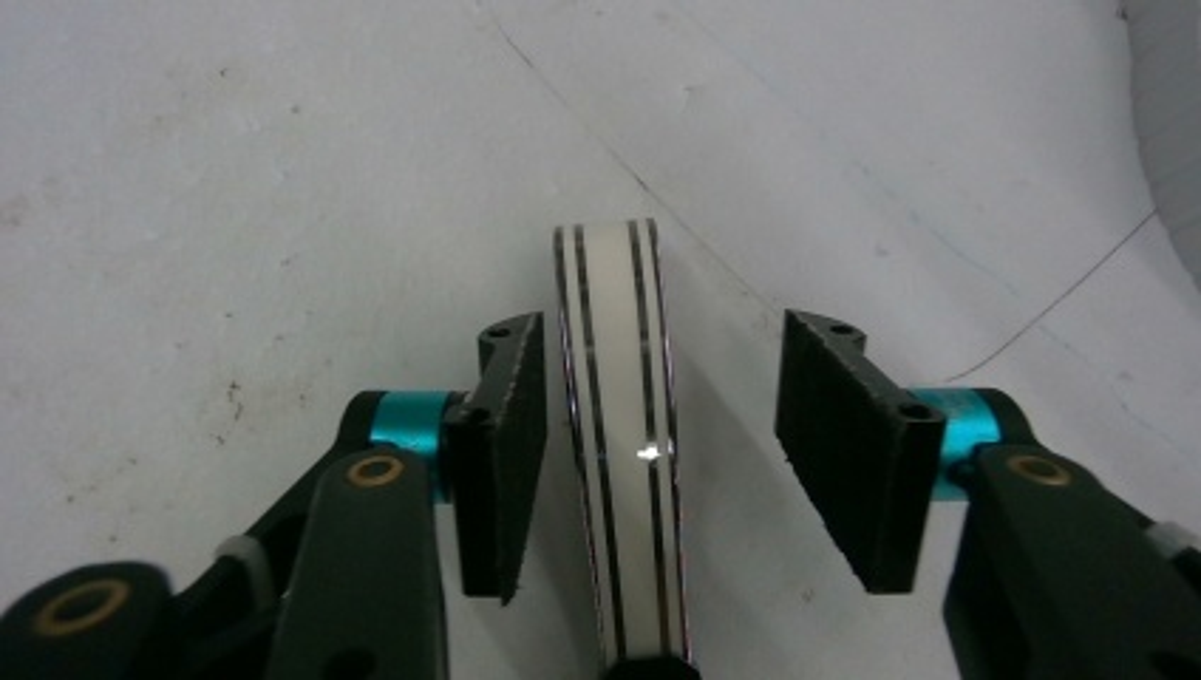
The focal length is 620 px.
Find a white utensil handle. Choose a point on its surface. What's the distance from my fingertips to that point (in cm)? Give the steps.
Where the fingertips would meet: at (648, 375), depth ≈ 11.2 cm
White utensil handle: at (616, 324), depth ≈ 9.7 cm
Ahead = object depth - fingertip depth = 9.7 - 11.2 = -1.5 cm
Right of the fingertips ≈ -0.6 cm
Down from the fingertips ≈ -0.9 cm
Straight-line distance = √(ahead² + right² + down²) = √((-1.5)² + (-0.6)² + (-0.9)²) = 1.8 cm
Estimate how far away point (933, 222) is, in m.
0.123
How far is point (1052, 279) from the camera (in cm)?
12.0
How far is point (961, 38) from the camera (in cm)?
13.5
